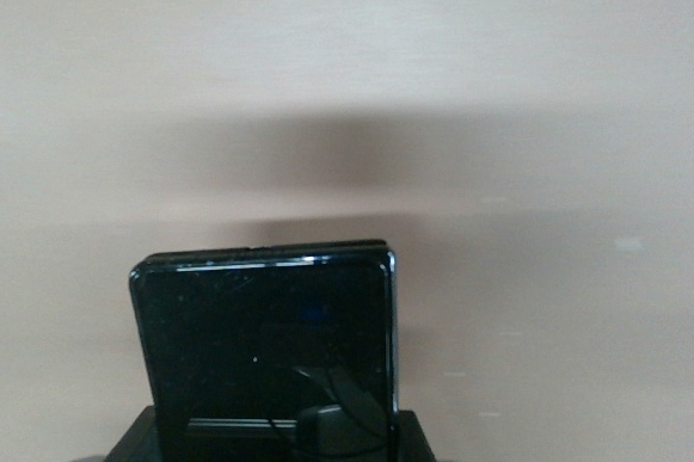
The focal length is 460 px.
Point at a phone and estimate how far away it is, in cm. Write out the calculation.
Location: (268, 340)
Opposite edges: (154, 394), (396, 391)
Span in pixels = √((396 - 154)² + (394 - 391)²) = 242 px
True span ≈ 7.2 cm
Depth = focal length × true span / span in pixels = 460 × 7.2 / 242 = 13.7 cm
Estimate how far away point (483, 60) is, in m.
0.171
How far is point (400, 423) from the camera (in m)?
0.138
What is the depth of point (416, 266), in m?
0.199
